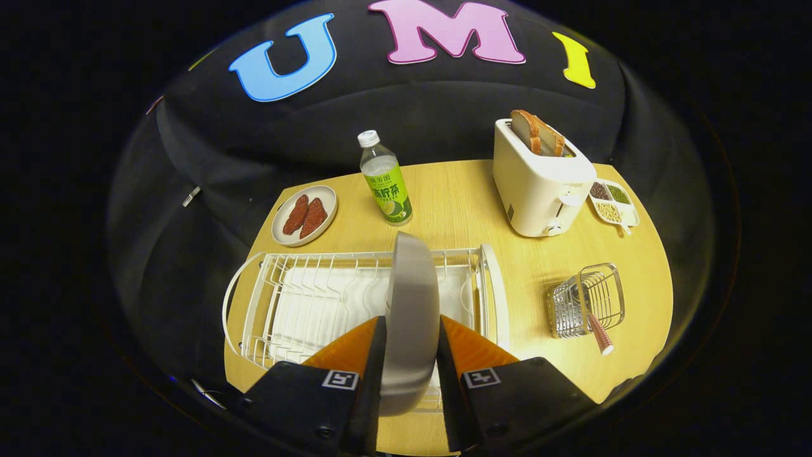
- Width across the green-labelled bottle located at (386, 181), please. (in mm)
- 55 millimetres
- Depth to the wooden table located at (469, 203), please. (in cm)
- 41.1 centimetres
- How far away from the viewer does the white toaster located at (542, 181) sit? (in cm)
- 22.0 centimetres
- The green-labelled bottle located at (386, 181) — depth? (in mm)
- 303 millimetres
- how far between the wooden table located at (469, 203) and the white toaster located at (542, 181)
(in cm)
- 19.8 centimetres
